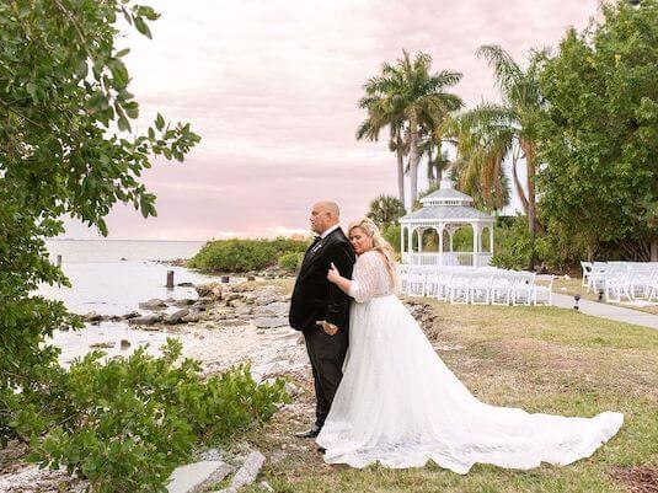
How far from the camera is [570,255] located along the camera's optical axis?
36.4 m

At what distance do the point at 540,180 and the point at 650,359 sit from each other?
2361cm

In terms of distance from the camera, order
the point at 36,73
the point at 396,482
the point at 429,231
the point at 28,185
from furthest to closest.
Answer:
the point at 429,231 → the point at 396,482 → the point at 28,185 → the point at 36,73

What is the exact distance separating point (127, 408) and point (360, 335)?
2294 millimetres

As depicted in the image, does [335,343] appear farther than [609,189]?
No

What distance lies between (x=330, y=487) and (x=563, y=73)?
103 ft

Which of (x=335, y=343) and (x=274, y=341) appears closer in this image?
(x=335, y=343)

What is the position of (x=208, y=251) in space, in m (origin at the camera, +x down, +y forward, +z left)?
(0.48, 69.60, 11.80)

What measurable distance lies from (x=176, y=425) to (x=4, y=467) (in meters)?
2.82

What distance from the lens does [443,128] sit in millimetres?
39116

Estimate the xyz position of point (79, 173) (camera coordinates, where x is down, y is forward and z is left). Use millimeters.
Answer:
(-363, 3549, 1248)

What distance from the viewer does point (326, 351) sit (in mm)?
6352

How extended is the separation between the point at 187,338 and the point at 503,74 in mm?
24278

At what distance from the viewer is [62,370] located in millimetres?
6492

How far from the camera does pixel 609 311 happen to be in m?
19.0

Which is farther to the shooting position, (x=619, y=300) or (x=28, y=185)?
(x=619, y=300)

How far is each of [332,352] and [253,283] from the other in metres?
34.7

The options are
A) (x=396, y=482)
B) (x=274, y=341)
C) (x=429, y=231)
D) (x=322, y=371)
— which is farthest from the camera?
(x=429, y=231)

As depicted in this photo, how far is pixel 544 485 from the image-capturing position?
17.8 ft

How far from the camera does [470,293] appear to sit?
21.1m

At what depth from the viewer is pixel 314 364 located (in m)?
6.48

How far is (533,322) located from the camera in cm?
1550

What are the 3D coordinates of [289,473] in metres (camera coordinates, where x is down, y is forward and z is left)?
(1.81, 5.66, 0.31)
